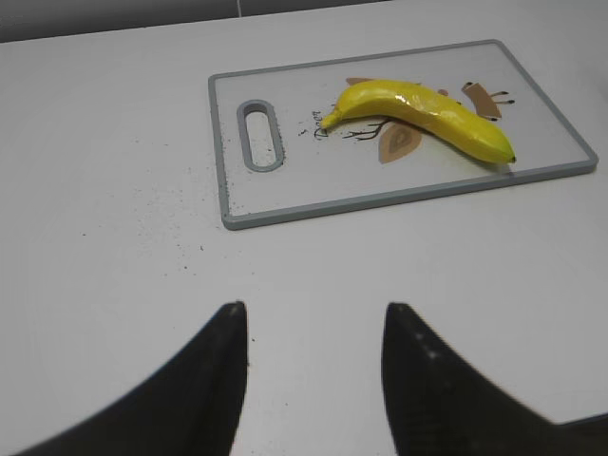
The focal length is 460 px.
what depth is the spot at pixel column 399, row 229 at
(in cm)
40.7
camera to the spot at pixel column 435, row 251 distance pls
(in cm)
39.1
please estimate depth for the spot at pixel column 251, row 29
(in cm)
61.6
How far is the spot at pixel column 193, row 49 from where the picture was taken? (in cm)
59.5
